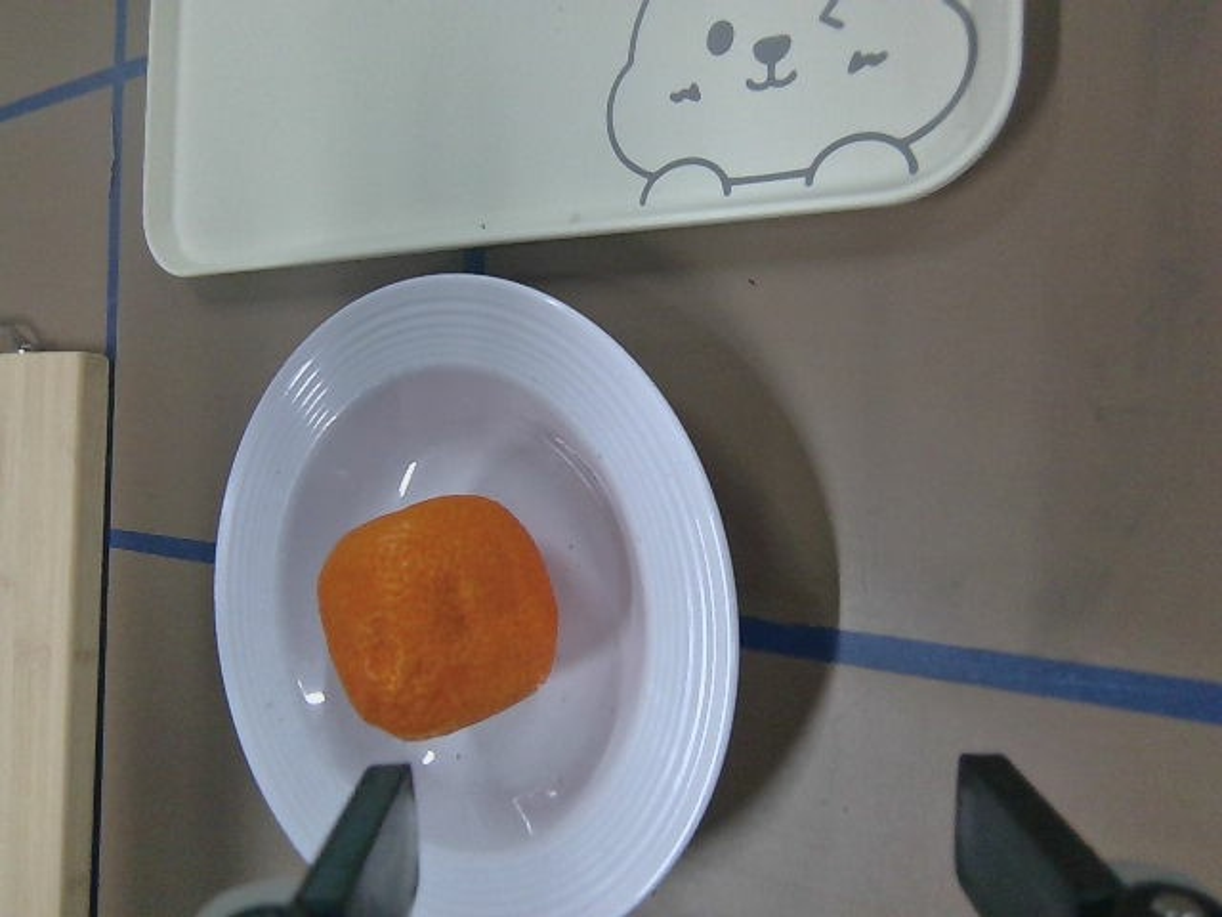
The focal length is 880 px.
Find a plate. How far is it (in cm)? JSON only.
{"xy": [461, 383], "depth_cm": 29.7}
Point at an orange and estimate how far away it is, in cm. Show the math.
Location: (434, 593)
Opposite edges: (330, 655), (546, 577)
Span in the image = √((546 − 330)² + (655 − 577)²) = 230 px
True span ≈ 6.7 cm
Distance from the camera = focal length × true span / span in the image = 880 × 6.7 / 230 = 25.6 cm
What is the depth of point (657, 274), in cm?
28.5
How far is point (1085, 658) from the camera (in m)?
0.221
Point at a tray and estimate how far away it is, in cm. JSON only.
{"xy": [325, 128], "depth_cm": 36.3}
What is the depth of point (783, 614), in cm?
26.2
